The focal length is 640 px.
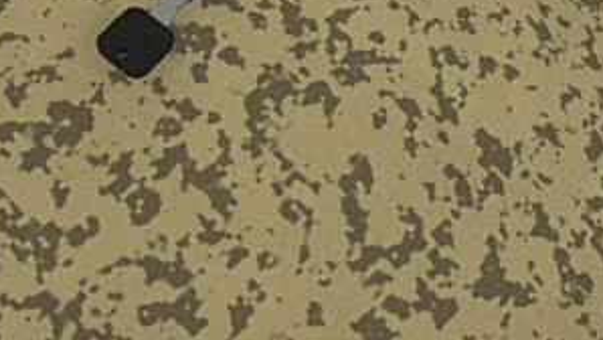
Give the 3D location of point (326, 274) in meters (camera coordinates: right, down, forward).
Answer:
(0.009, 0.034, 0.207)

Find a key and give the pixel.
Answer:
[148, 29]

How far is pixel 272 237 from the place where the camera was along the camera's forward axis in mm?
208

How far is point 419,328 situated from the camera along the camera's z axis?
20.8cm

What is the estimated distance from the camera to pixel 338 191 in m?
0.217

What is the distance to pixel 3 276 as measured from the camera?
186 mm

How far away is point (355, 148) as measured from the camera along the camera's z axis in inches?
8.78

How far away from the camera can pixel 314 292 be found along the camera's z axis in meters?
0.205

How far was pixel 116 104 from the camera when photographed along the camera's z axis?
0.211 m

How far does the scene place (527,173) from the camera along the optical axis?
23.4cm
